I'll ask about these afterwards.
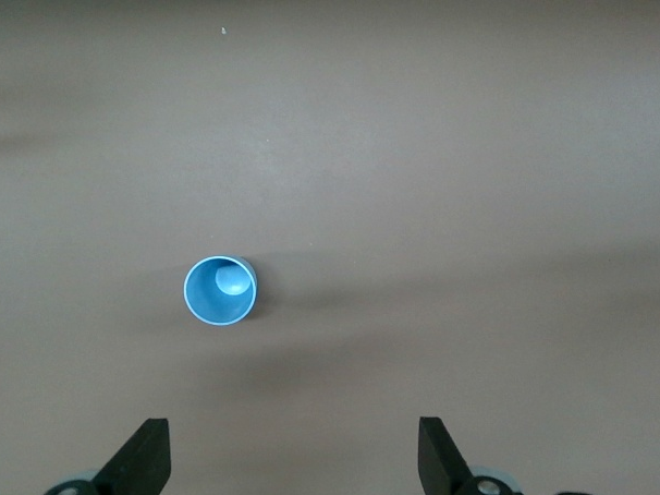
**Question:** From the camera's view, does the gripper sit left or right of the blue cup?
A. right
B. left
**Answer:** A. right

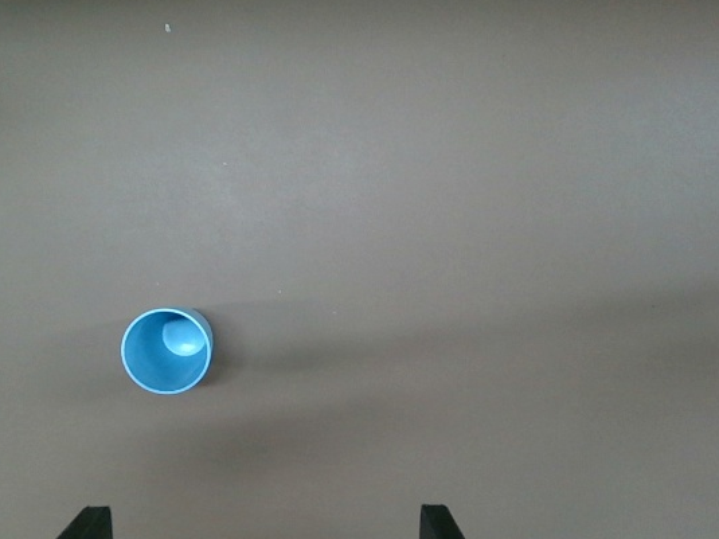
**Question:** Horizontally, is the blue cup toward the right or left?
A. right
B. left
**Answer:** B. left

